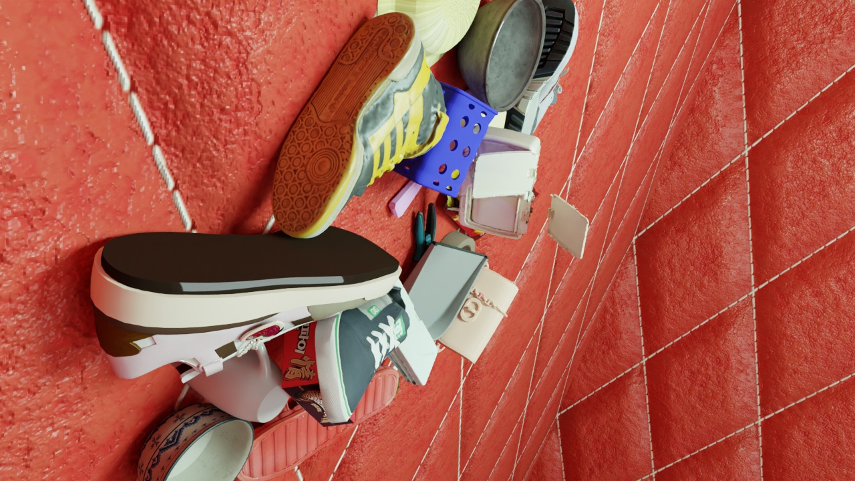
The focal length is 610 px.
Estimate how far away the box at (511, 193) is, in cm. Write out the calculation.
Edge pixels: (459, 188), (588, 222)
Physical span parallel to the image plane ≈ 17.0 cm
Span in pixels = √((588 − 459)² + (222 − 188)²) = 133 px
Distance = focal length × physical span ÷ span in pixels = 610 × 17.0 ÷ 133 = 78.0 cm
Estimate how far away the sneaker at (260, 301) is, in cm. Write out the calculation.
Edge pixels: (89, 286), (399, 276)
Physical span parallel to the image plane ≈ 27.9 cm
Span in pixels = √((399 − 89)² + (286 − 276)²) = 310 px
Distance = focal length × physical span ÷ span in pixels = 610 × 27.9 ÷ 310 = 54.9 cm
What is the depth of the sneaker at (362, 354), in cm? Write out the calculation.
Edge pixels: (402, 286), (322, 402)
Physical span parallel to the image plane ≈ 14.7 cm
Span in pixels = √((402 − 322)² + (402 − 286)²) = 141 px
Distance = focal length × physical span ÷ span in pixels = 610 × 14.7 ÷ 141 = 63.6 cm
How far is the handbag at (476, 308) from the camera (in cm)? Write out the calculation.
Edge pixels: (504, 277), (457, 353)
Physical span parallel to the image plane ≈ 16.4 cm
Span in pixels = √((504 − 457)² + (353 − 277)²) = 89 px
Distance = focal length × physical span ÷ span in pixels = 610 × 16.4 ÷ 89 = 112.4 cm
